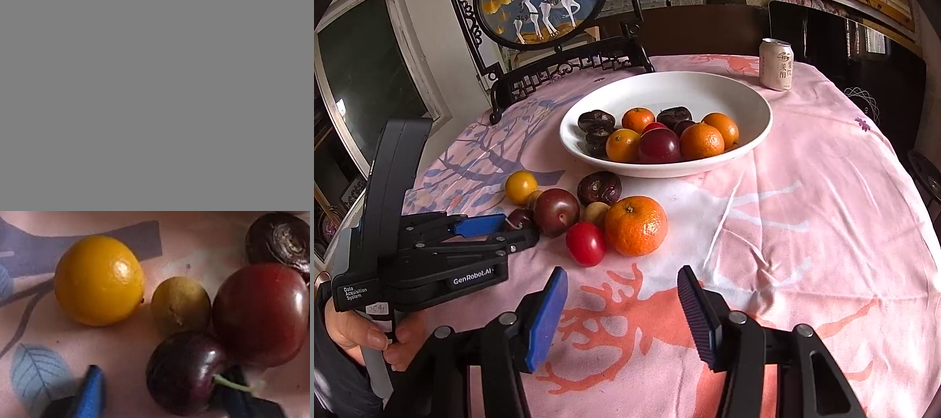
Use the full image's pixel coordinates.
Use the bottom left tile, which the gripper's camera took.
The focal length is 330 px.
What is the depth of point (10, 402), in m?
0.119
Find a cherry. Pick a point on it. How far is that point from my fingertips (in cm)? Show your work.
Where the fingertips would meet: at (162, 374), depth ≈ 13.1 cm
Cherry: at (186, 372), depth ≈ 10.7 cm
Ahead = object depth - fingertip depth = 10.7 - 13.1 = -2.4 cm
Right of the fingertips ≈ 0.8 cm
Down from the fingertips ≈ -0.7 cm
Straight-line distance = √(ahead² + right² + down²) = √((-2.4)² + 0.8² + (-0.7)²) = 2.6 cm
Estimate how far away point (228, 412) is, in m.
0.108
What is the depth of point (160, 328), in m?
0.131
